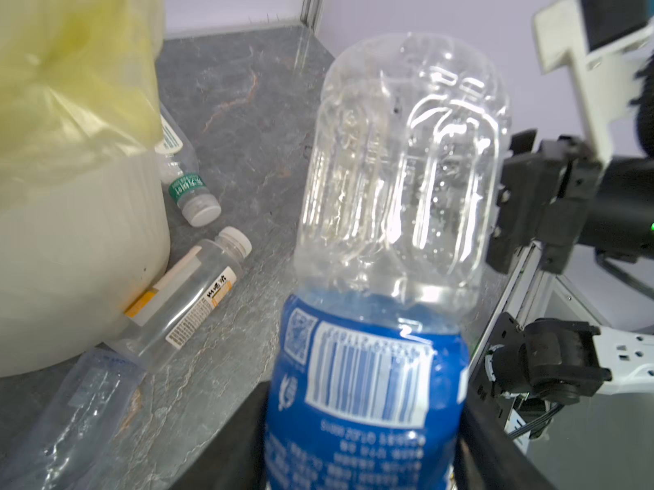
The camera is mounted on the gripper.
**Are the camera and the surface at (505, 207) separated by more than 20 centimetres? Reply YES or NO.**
NO

